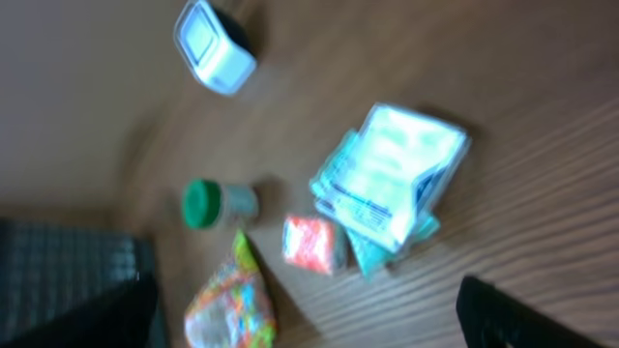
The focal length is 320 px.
what's the forward distance to the green lid located at (203, 191) from the fingertips along the gripper's axis
Answer:
Looks like 27.0 cm.
Tell me which way, left or right, the TCP should go for the green lid located at (203, 191).
Answer:
Going by the photo, left.
